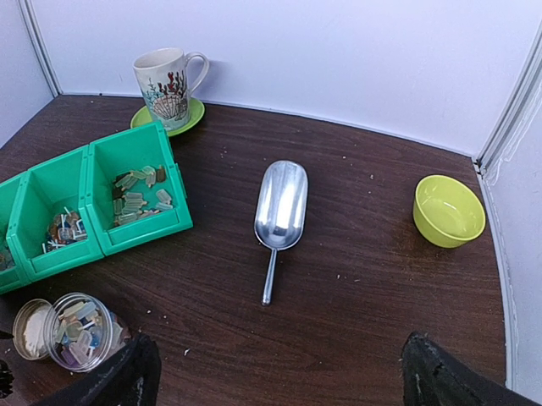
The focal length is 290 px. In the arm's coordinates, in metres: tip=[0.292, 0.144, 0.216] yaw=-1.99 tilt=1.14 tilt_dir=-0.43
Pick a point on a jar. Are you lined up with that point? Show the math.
Jar: at (83, 333)
Spot straight below the gripper: (277, 391)
Offset right in the image ≈ -0.197 m
Offset up in the image ≈ 0.030 m
Image right, in the arm's axes = (cos(yaw), sin(yaw)) = (cos(-1.99), sin(-1.99)) = (-0.407, -0.913)
Image up, in the arm's axes = (-sin(yaw), cos(yaw)) = (0.913, -0.407)
Move = offset right × image right + offset up × image up = -0.197 × (-0.407, -0.913) + 0.030 × (0.913, -0.407) = (0.108, 0.168) m
New position = tip + move = (0.292, 0.144) + (0.108, 0.168) = (0.400, 0.312) m
Length of the move = √(0.108² + 0.168²) = 0.200 m
Lined up (within 0.02 m)? 0.200 ≥ 0.02, so no
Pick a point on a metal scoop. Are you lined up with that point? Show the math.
Metal scoop: at (279, 220)
Spot straight below the gripper: (277, 391)
Offset right in the image ≈ 0.006 m
Offset up in the image ≈ 0.186 m
Image right, in the arm's axes = (cos(yaw), sin(yaw)) = (cos(-1.99), sin(-1.99)) = (-0.407, -0.913)
Image up, in the arm's axes = (-sin(yaw), cos(yaw)) = (0.913, -0.407)
Move = offset right × image right + offset up × image up = 0.006 × (-0.407, -0.913) + 0.186 × (0.913, -0.407) = (0.167, -0.081) m
New position = tip + move = (0.292, 0.144) + (0.167, -0.081) = (0.459, 0.063) m
Length of the move = √(0.167² + (-0.081)²) = 0.186 m
Lined up (within 0.02 m)? 0.186 ≥ 0.02, so no
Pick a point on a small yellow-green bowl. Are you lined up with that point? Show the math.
Small yellow-green bowl: at (449, 211)
Spot straight below the gripper: (277, 391)
Offset right in the image ≈ 0.263 m
Offset up in the image ≈ 0.217 m
Image right, in the arm's axes = (cos(yaw), sin(yaw)) = (cos(-1.99), sin(-1.99)) = (-0.407, -0.913)
Image up, in the arm's axes = (-sin(yaw), cos(yaw)) = (0.913, -0.407)
Move = offset right × image right + offset up × image up = 0.263 × (-0.407, -0.913) + 0.217 × (0.913, -0.407) = (0.091, -0.328) m
New position = tip + move = (0.292, 0.144) + (0.091, -0.328) = (0.383, -0.184) m
Length of the move = √(0.091² + (-0.328)²) = 0.340 m
Lined up (within 0.02 m)? 0.340 ≥ 0.02, so no
